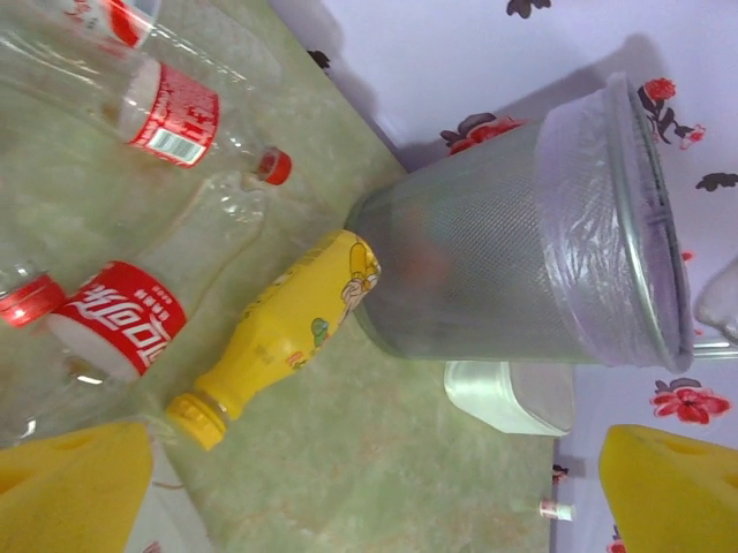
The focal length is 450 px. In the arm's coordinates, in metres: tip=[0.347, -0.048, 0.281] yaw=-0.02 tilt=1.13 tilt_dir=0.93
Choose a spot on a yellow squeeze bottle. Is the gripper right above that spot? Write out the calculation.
Yellow squeeze bottle: pixel (301, 310)
Going straight down, the gripper lands at: (19, 417)
Error right in the picture ≈ 0.150 m
Error up in the picture ≈ 0.083 m
Picture right, in the arm's axes = (cos(yaw), sin(yaw)) = (cos(-0.02), sin(-0.02)) = (1.000, -0.020)
Picture up, in the arm's axes = (-sin(yaw), cos(yaw)) = (0.020, 1.000)
Move = error right * picture right + error up * picture up = 0.150 * (1.000, -0.020) + 0.083 * (0.020, 1.000) = (0.152, 0.080) m
Goal = tip + move = (0.347, -0.048) + (0.152, 0.080) = (0.499, 0.032) m
Length of the move = sqrt(0.152^2 + 0.080^2) = 0.172 m
Lined up (within 0.02 m)? 0.172 >= 0.02, so no
